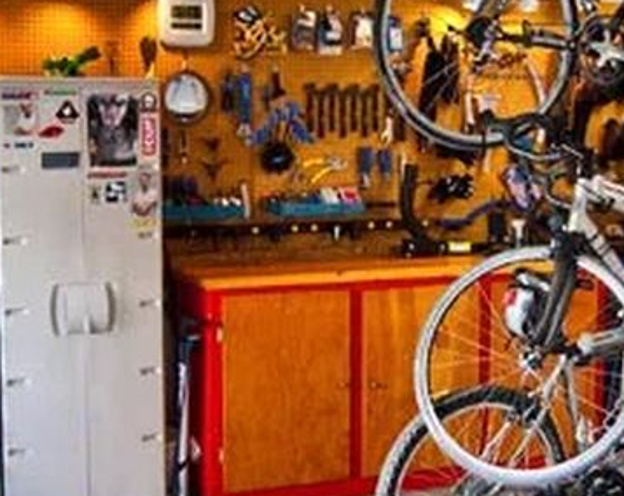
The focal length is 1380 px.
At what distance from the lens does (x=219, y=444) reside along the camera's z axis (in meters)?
5.67

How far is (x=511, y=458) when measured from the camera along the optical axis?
14.3 ft

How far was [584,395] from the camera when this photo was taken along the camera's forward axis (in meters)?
6.10

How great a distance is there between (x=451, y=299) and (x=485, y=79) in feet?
8.41

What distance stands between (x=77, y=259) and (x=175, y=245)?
70 centimetres

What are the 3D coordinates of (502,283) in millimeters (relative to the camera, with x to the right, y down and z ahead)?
(830, 155, 6054)

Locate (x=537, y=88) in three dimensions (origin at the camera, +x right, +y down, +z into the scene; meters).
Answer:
(0.99, -0.71, 6.09)

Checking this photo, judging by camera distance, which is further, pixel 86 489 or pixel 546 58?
pixel 546 58

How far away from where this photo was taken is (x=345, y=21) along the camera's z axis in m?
6.30

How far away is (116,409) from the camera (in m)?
5.51

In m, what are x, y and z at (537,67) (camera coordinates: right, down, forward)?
(1.05, -0.85, 6.45)

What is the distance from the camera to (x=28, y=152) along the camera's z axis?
5.27 m

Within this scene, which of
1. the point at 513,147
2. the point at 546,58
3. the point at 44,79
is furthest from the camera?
the point at 546,58

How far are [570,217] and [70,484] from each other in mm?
2354

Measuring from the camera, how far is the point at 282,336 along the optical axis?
570 centimetres

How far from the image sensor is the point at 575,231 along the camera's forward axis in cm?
420

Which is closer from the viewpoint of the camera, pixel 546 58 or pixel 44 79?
pixel 44 79

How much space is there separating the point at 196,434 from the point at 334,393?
0.60 meters

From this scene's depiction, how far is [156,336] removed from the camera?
18.3ft

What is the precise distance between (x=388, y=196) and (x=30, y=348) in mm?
1890

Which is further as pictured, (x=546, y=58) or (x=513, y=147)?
(x=546, y=58)

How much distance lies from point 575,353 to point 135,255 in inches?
78.1

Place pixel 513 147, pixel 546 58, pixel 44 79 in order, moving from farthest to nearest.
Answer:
pixel 546 58
pixel 44 79
pixel 513 147
